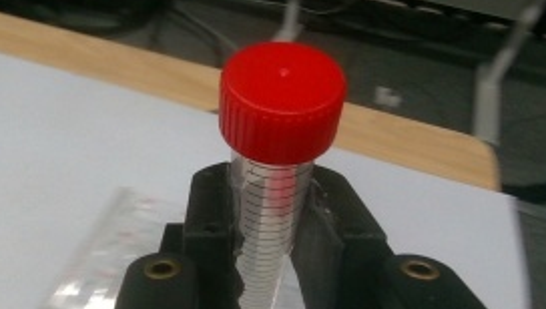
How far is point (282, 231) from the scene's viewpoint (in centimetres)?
8.8

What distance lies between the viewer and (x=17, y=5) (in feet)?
4.789

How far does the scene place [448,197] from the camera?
0.361 metres

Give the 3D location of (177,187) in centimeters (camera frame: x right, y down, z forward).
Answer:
(-7.4, 2.6, 33.0)

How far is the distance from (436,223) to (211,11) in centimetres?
170.8

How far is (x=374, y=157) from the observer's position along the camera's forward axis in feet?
1.361

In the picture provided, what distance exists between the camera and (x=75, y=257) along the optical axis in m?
0.273

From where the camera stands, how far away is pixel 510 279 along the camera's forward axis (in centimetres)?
31.1

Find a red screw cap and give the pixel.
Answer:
(282,127)

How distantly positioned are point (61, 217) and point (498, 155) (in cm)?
138.3

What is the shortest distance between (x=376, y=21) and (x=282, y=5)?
0.408 meters

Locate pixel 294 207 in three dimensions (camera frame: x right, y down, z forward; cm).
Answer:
(0.4, 1.0, 8.3)

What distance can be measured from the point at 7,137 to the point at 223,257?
342mm

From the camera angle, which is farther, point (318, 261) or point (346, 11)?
point (346, 11)

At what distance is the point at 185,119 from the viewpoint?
389 millimetres

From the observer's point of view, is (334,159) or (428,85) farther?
(428,85)

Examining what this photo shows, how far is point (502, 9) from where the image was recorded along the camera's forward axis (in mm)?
1533

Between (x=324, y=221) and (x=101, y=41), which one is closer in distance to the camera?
(x=324, y=221)
